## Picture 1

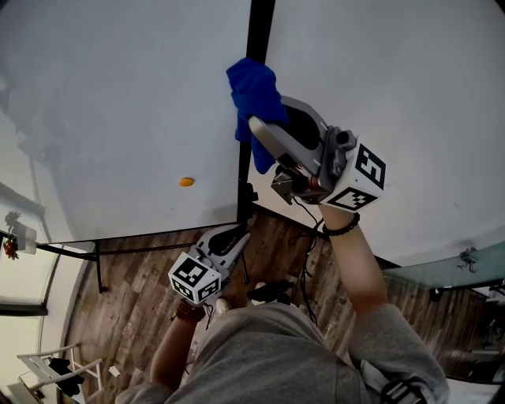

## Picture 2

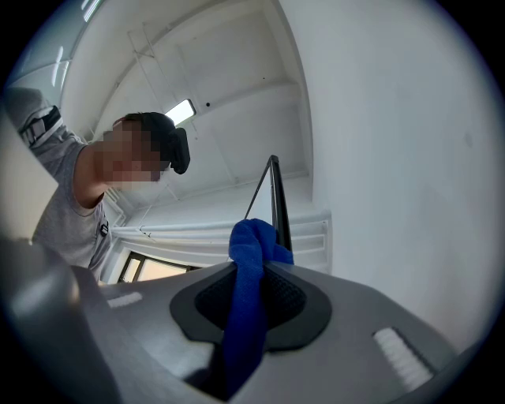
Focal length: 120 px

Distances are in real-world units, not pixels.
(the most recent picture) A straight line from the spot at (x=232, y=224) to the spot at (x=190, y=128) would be 1.70 m long.
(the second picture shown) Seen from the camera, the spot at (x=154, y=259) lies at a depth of 2.17 m.
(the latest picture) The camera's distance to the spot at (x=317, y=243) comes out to 1.16 m.
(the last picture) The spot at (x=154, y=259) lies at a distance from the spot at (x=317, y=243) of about 3.28 m.
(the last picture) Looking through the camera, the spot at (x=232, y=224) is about 1.08 m away.
